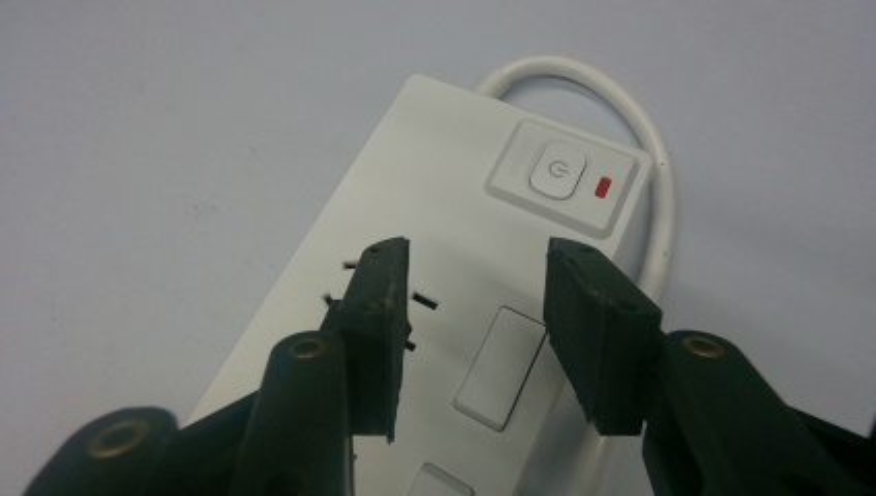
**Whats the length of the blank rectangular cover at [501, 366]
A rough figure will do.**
3cm

